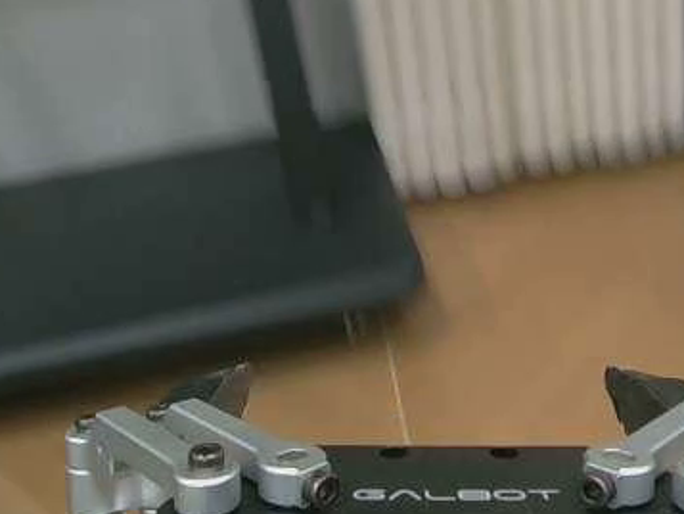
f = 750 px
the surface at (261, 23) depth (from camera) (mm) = 667
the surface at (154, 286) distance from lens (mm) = 672
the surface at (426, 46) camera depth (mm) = 822
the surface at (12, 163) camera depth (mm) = 1021
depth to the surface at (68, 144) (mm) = 1016
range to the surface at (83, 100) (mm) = 988
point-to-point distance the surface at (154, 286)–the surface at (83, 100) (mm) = 427
